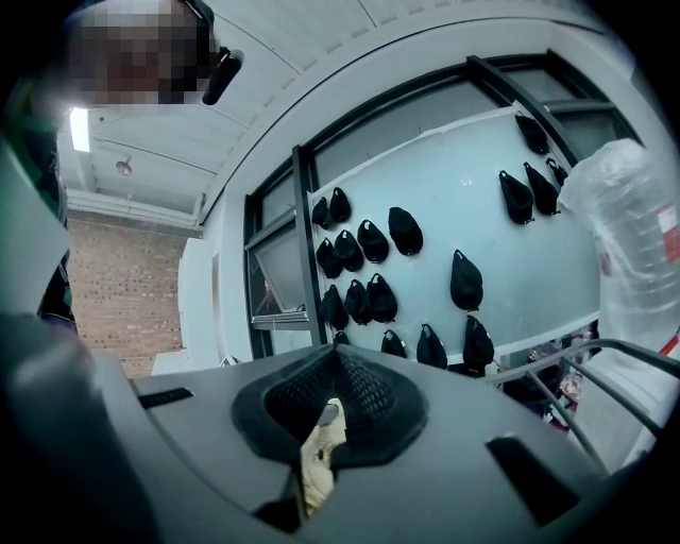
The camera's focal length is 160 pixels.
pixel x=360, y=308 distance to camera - 0.8 m
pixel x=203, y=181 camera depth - 1.7 m
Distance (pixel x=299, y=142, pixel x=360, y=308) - 1.5 m
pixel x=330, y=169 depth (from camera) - 1.3 m
